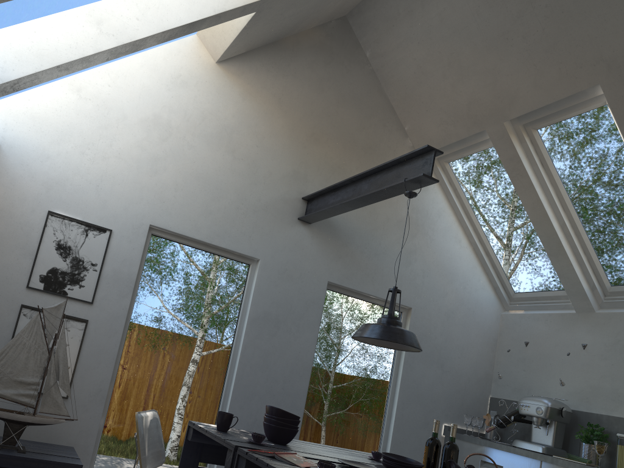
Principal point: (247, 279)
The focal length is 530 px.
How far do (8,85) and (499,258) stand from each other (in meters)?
4.75

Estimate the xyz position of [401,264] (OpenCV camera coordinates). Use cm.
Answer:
(150, -15, 516)

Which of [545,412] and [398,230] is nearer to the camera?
[545,412]

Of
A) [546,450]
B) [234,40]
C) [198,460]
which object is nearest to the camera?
[198,460]

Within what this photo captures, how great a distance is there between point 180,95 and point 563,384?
4.01 metres

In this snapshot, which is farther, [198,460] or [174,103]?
[174,103]

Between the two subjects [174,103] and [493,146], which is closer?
[174,103]

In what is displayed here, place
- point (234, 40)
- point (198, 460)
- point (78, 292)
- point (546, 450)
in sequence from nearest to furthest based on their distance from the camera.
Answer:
point (198, 460) < point (78, 292) < point (234, 40) < point (546, 450)

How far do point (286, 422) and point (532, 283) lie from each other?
3.48 metres

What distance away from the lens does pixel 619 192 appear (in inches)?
165

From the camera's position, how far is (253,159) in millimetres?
4592

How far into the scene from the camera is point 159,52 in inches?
170

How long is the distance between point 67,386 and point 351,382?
102 inches

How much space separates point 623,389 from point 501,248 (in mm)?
1672

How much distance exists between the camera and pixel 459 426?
5301 millimetres

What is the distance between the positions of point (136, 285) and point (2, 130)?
4.77ft

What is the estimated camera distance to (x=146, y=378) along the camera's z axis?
4166 millimetres

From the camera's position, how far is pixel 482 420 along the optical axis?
16.4 feet

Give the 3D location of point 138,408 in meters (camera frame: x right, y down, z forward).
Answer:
(-0.84, 1.00, 4.13)

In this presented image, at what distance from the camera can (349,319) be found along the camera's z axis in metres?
4.96

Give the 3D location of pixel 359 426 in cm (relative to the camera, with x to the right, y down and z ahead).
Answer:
(103, 135, 491)

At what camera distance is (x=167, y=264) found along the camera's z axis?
4307 millimetres

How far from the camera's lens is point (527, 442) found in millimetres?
4578
